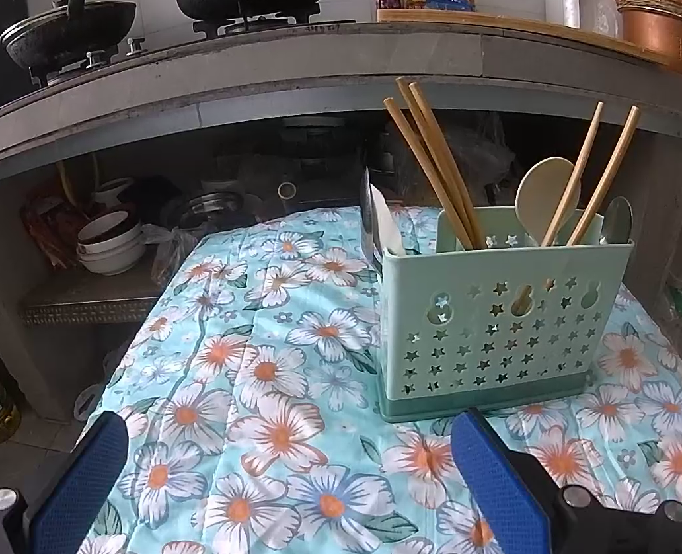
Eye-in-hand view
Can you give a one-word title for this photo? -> Utensils
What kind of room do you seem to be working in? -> It looks like a kitchen, with pans on a stove on the counter at the back.
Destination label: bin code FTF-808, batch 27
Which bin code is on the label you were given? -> Bin code FTF-808
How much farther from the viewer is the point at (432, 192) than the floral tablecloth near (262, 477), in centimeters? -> 51.1 cm
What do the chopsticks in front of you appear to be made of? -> They appear to be made of wood or bamboo.
